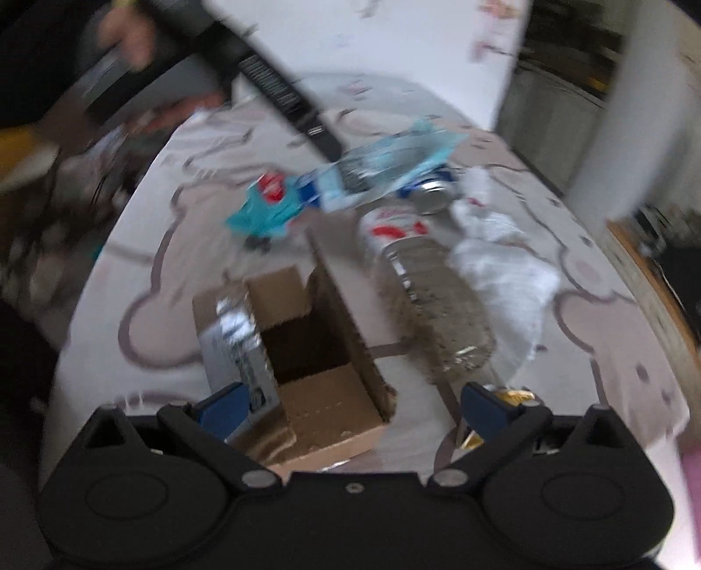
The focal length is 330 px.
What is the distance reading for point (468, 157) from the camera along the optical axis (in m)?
0.546

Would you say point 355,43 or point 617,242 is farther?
point 617,242

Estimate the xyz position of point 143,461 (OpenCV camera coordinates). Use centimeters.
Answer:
(-4.6, 3.4, 5.4)

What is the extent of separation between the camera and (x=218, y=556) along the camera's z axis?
0.124 ft

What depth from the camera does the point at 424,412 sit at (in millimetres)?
238

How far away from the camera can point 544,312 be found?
1.043ft

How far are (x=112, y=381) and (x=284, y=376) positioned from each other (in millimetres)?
159

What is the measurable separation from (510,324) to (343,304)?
4.74 inches

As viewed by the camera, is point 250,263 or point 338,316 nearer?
point 338,316

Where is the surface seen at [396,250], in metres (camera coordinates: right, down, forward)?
(0.032, -0.045, 0.262)

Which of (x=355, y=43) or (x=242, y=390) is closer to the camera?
(x=242, y=390)

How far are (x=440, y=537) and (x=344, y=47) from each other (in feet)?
4.063

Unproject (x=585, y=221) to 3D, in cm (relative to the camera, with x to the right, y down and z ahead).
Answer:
(157.6, -58.1, 180.0)

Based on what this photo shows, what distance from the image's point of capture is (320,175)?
0.289 m

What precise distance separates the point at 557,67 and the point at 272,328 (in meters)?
3.275

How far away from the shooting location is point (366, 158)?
0.289m

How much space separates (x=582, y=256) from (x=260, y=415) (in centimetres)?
47.0

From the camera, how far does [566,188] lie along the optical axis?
1.934m

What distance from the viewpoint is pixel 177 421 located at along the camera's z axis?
2.96 inches

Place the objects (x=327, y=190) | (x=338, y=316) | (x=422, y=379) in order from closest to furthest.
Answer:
(x=338, y=316) < (x=422, y=379) < (x=327, y=190)

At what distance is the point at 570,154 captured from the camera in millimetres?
1813

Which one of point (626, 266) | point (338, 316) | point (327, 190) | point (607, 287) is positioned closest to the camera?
point (338, 316)

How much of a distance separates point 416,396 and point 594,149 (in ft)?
7.639
